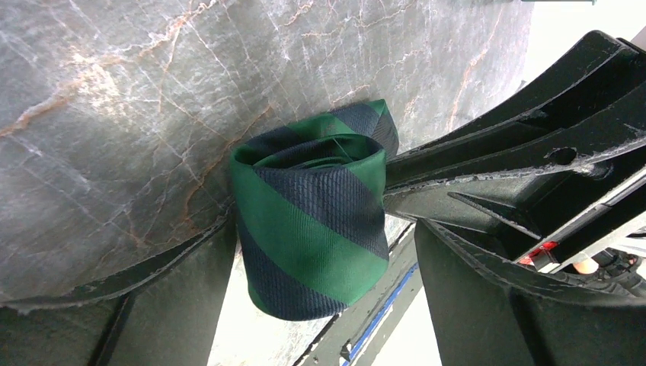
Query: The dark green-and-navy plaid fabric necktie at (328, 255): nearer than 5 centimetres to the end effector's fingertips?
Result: yes
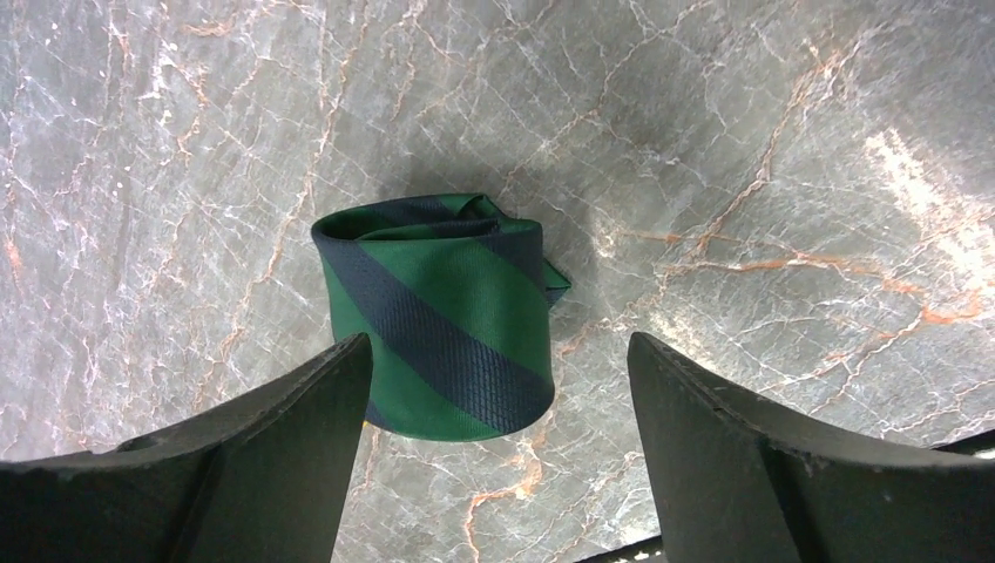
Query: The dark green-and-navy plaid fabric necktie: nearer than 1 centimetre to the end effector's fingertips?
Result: no
